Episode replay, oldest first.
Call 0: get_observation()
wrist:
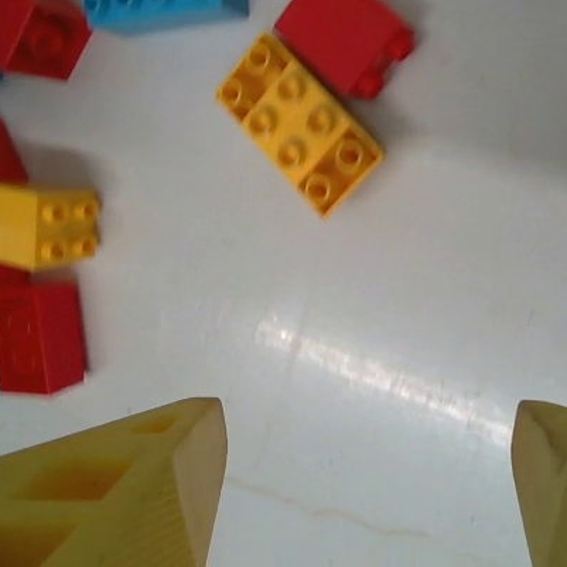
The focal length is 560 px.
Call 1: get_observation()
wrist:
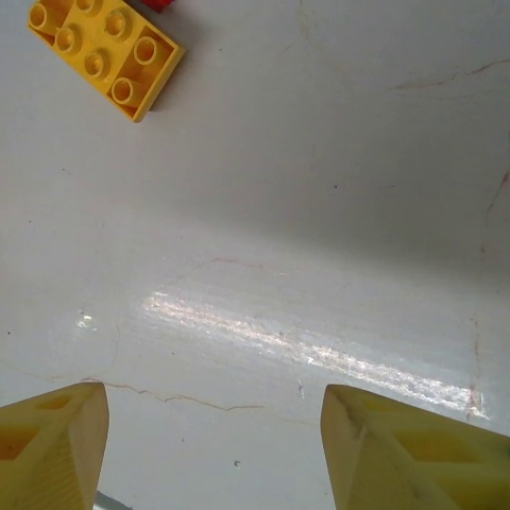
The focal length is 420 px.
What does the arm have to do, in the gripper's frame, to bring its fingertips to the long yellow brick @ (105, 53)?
left: 4.1 cm, up: 7.0 cm, forward: 10.3 cm
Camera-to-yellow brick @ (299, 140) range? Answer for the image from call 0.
approx. 19.3 cm
